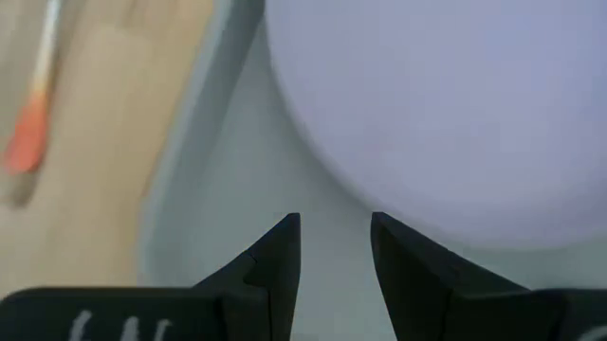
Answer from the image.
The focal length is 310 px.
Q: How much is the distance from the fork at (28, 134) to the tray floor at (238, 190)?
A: 14.4 centimeters
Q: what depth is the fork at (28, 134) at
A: 20.1 centimeters
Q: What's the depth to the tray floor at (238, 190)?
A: 19.6 centimeters
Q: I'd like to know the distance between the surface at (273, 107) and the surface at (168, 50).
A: 8.1 centimeters
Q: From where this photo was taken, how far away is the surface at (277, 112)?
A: 19.6 centimeters
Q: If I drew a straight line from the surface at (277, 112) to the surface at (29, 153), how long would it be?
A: 16.6 centimeters
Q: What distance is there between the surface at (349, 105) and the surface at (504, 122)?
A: 9.6 centimeters
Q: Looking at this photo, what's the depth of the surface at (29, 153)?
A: 20.1 centimeters
